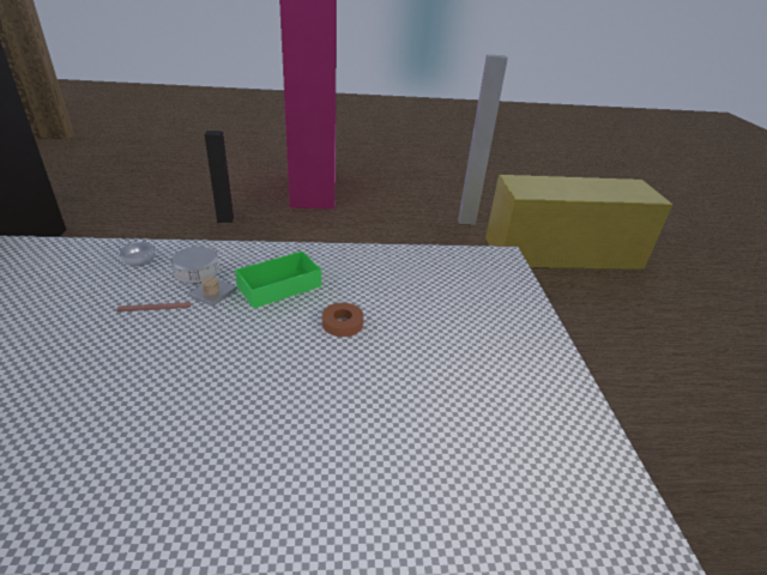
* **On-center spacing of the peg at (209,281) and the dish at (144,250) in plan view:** 0.199 meters
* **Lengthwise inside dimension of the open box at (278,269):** 0.132 meters
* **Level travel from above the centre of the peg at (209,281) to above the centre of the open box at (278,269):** 0.122 meters
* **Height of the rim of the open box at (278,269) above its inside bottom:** 0.036 meters
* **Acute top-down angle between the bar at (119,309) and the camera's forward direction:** 77°
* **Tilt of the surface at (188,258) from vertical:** 90°
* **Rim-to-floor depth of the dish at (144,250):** 0.018 meters
